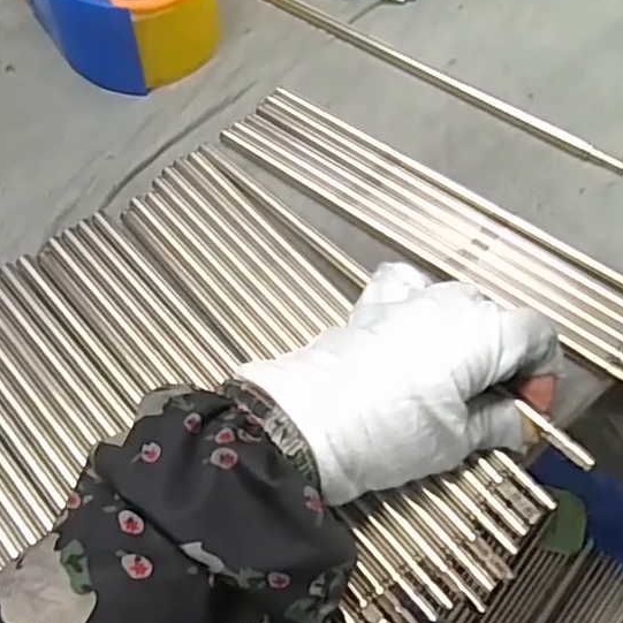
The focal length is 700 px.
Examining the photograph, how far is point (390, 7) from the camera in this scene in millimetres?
424

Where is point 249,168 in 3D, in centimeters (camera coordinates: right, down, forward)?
(-3.3, -7.4, 36.4)

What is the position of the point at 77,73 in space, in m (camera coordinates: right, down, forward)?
(-0.135, -0.138, 0.400)

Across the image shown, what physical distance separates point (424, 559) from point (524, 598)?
804 mm

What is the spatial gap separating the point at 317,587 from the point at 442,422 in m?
0.069

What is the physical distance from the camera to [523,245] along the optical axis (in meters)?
0.338

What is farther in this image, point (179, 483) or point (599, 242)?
point (599, 242)

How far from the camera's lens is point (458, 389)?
0.806 ft

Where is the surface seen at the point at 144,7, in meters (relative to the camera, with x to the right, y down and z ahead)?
(-0.085, -0.155, 0.356)

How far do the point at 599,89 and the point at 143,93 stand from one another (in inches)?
9.91

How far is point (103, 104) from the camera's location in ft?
1.276

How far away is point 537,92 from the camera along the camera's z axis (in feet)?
1.285

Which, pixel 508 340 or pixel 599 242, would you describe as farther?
pixel 599 242

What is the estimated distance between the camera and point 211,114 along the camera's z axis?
1.248 feet

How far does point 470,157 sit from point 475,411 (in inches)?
6.08

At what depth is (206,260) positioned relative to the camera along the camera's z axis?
0.335 meters

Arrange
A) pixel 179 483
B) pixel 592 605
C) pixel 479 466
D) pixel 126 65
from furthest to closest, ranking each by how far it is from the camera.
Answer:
pixel 592 605, pixel 126 65, pixel 479 466, pixel 179 483

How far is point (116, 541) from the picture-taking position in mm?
203

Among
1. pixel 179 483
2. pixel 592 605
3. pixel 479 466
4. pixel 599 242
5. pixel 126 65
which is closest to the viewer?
pixel 179 483

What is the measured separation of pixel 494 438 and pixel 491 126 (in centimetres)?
18.2

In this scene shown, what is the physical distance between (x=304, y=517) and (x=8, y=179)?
0.251 m

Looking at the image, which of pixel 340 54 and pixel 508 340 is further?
pixel 340 54

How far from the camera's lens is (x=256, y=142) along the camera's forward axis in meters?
0.371
